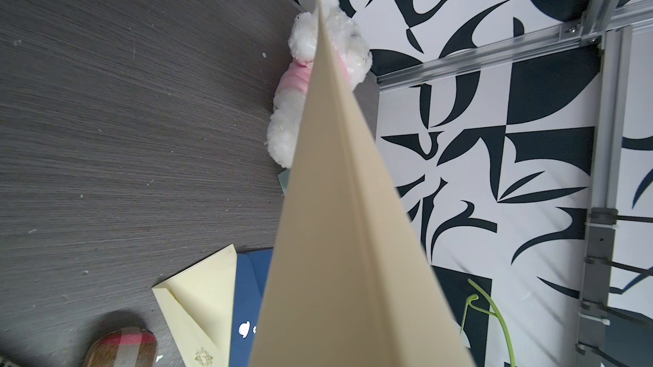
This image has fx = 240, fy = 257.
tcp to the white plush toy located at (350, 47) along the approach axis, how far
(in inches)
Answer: approx. 14.5 inches
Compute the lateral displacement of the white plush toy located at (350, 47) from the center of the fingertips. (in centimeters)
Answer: right 5.4 centimeters
